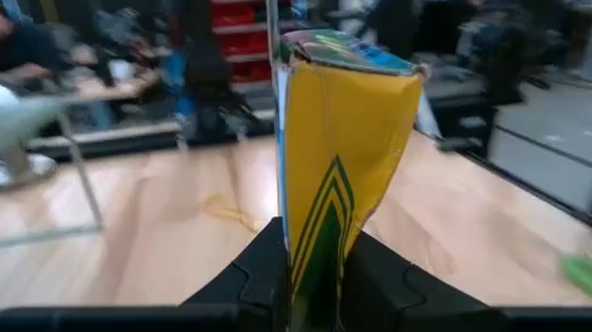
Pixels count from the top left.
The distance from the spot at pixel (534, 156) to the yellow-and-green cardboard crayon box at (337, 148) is 2.892 metres.
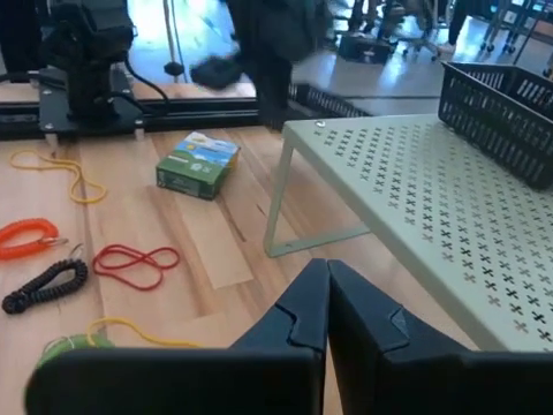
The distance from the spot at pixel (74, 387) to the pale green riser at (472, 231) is 0.239 metres.
